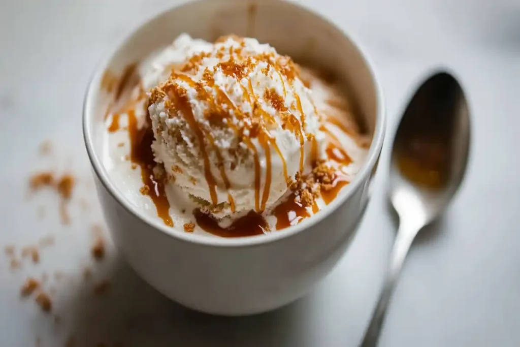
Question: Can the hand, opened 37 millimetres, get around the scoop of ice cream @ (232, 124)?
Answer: No

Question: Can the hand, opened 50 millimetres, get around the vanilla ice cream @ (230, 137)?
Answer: No

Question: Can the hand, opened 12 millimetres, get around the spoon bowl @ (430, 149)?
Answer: No

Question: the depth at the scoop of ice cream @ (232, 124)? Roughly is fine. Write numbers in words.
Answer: Two hundred seventeen millimetres

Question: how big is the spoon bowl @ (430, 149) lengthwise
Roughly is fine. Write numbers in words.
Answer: Forty-eight millimetres

